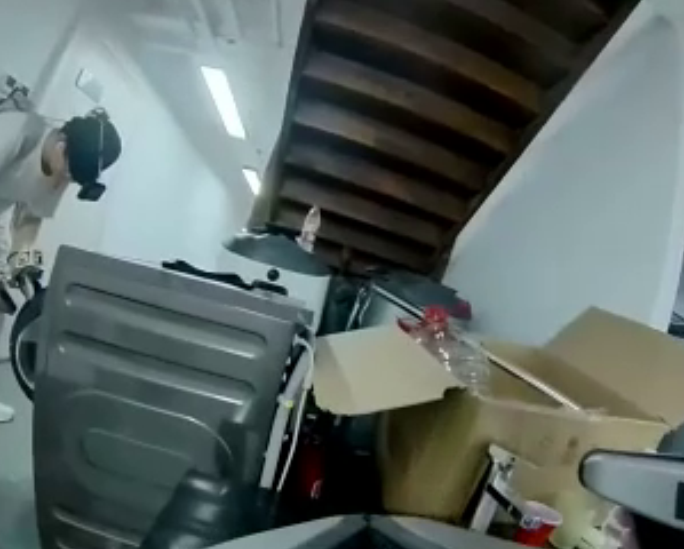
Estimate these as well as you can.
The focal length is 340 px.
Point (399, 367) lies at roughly 65.3 centimetres from the camera.
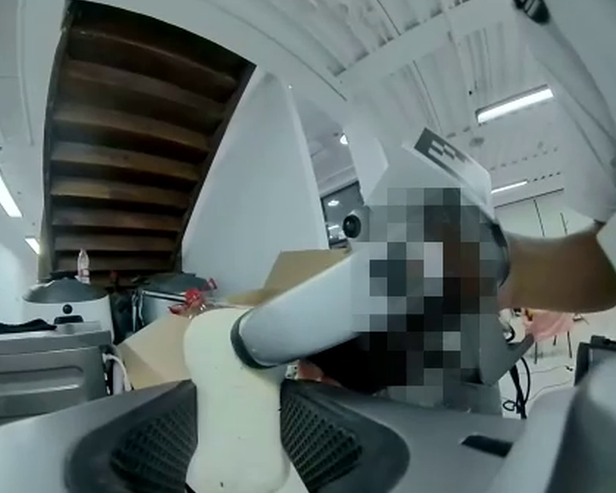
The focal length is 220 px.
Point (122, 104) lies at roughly 102.3 centimetres from the camera.
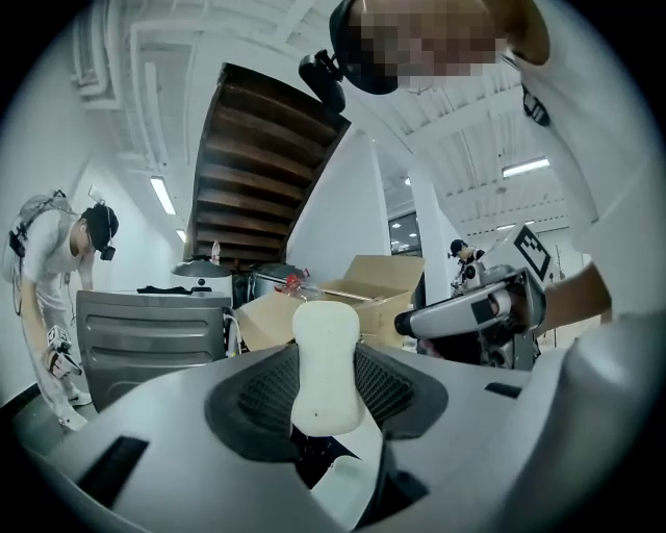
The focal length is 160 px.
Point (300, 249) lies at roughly 219.9 centimetres from the camera.
